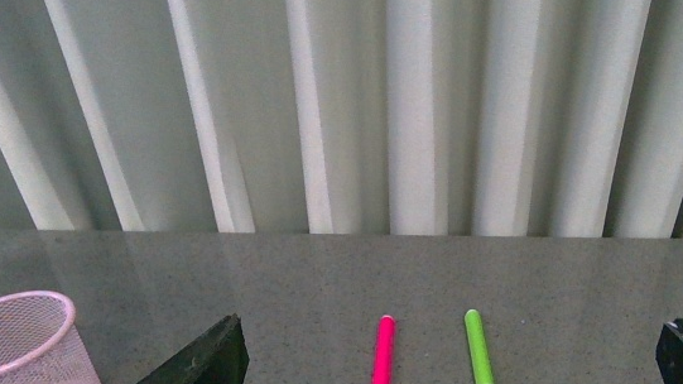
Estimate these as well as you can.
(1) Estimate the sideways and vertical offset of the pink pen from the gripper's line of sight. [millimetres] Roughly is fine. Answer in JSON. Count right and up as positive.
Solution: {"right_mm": -25, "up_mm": -260}
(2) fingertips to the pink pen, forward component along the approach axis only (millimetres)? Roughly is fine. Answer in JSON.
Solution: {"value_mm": 244}
